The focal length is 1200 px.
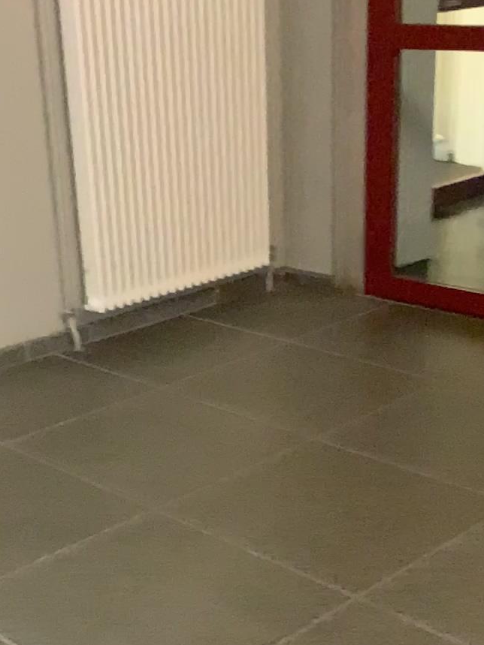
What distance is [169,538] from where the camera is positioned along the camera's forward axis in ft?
10.2

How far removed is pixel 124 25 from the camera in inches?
179

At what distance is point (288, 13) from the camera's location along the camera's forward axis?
500cm

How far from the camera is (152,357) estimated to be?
178 inches

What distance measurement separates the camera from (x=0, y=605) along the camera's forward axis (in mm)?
2788

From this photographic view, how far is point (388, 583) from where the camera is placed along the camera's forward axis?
9.33ft

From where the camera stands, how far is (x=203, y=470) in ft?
11.5

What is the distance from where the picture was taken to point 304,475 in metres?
3.45
